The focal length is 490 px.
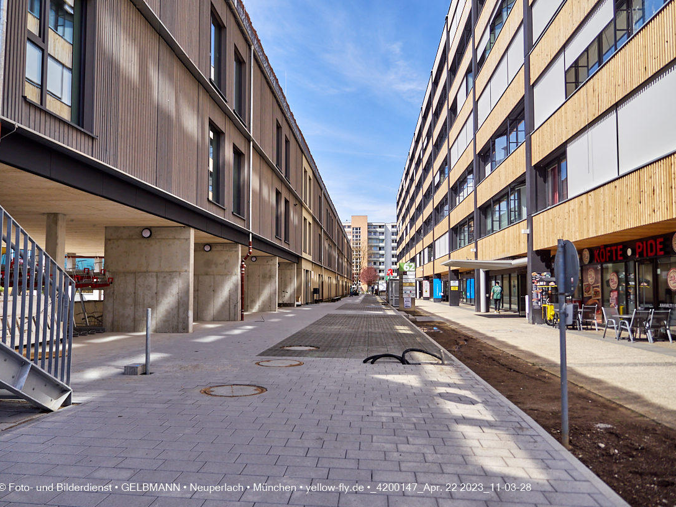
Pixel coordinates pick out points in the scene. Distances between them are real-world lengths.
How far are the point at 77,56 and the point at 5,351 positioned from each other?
24.3 feet

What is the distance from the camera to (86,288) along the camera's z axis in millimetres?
16591

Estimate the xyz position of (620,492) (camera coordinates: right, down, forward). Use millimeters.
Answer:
(2075, 1755, 3579)

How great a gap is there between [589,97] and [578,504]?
51.6ft

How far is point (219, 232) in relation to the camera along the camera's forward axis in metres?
17.5

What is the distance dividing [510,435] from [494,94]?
2470cm

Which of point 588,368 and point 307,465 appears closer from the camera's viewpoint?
point 307,465

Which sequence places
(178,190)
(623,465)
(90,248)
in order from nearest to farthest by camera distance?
(623,465), (178,190), (90,248)

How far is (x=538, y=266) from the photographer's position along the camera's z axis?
2024 centimetres

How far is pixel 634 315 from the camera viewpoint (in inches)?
518

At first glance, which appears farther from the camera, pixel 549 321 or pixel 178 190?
pixel 549 321

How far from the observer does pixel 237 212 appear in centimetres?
2022

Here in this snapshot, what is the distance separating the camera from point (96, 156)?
9932 mm

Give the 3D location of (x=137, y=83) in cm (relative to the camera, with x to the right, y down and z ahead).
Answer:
(-481, -408, 1177)

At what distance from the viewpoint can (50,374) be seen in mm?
5599

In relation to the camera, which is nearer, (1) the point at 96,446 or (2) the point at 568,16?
(1) the point at 96,446

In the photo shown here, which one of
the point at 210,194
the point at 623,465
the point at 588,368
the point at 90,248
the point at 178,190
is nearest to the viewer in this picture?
the point at 623,465

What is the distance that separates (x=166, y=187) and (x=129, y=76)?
293 cm

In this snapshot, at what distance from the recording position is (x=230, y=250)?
19945mm

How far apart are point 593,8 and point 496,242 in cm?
1241

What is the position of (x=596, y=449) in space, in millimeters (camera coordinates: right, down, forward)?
(2423, 1840, 4573)

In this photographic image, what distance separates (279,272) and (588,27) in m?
23.5

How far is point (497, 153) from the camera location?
85.0 ft
